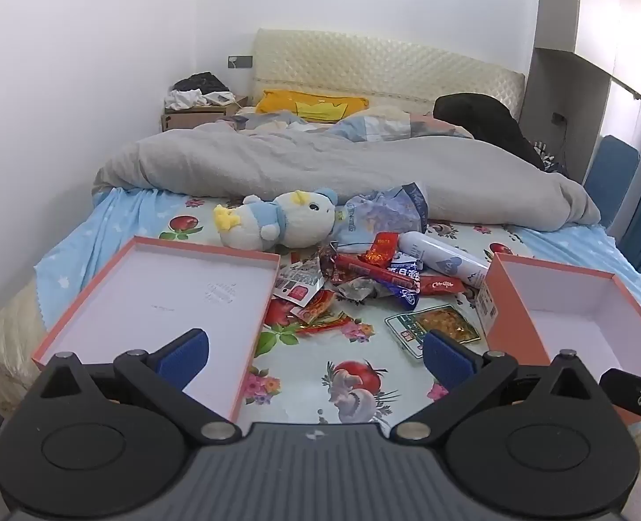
Of point (293, 15) and point (486, 271), is the latter farther from the camera? Return a boolean.
False

How far into the scene is point (115, 347), counting from the camera? No need to be exact.
41 centimeters.

Depth estimate for point (385, 260), please. No need to be exact.
62 centimeters.

What's the camera depth reading for point (450, 347)? No need to be exact.
12 centimeters.

What's the depth to point (388, 99)? No need to be exact.
191 centimeters.

How far does the camera sit from point (190, 47)? No need to be exact.
181 centimeters.

If you stretched a string from point (293, 15) straight to point (115, 347), how long would it be? No need to be exact.
219 centimeters.

